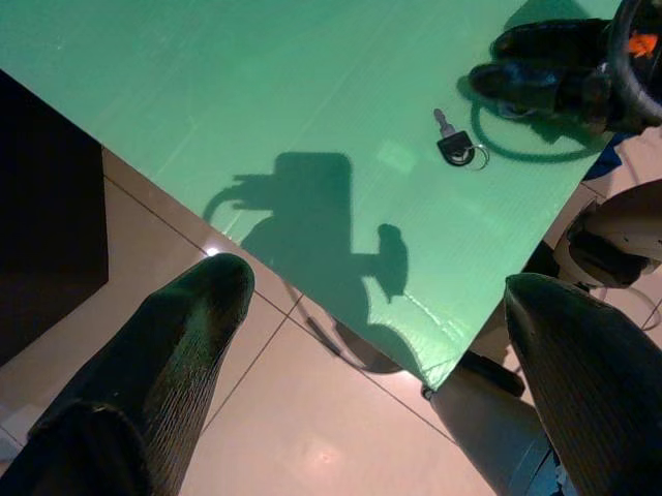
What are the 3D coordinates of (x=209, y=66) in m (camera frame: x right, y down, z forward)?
(-0.085, -0.128, 0.274)

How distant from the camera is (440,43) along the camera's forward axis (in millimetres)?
266

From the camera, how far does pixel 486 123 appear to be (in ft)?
0.846

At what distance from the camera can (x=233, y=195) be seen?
0.863ft

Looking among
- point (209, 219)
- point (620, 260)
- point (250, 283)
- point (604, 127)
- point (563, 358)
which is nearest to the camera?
point (563, 358)

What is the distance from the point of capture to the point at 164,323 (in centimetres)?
6.9

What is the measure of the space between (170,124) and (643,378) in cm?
28.1

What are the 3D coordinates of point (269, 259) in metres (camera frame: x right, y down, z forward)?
(-0.042, 0.002, 0.258)

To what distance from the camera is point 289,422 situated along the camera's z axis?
2.542ft

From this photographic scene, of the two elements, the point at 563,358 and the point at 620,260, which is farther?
the point at 620,260

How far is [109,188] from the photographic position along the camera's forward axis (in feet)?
2.765

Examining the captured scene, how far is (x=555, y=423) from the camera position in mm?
78

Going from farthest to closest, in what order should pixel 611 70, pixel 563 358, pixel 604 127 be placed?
pixel 604 127 → pixel 611 70 → pixel 563 358

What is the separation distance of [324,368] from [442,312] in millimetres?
566

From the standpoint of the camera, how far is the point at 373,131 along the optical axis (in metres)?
0.262

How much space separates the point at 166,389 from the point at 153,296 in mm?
21

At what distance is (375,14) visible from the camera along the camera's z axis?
271mm

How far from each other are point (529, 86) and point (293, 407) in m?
0.694

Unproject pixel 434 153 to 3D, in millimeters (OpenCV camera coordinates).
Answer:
(61, -64, 258)

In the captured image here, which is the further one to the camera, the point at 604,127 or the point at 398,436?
the point at 398,436

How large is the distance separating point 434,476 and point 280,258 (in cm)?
65.6

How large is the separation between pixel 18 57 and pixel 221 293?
0.313 metres

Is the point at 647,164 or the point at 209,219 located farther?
the point at 647,164
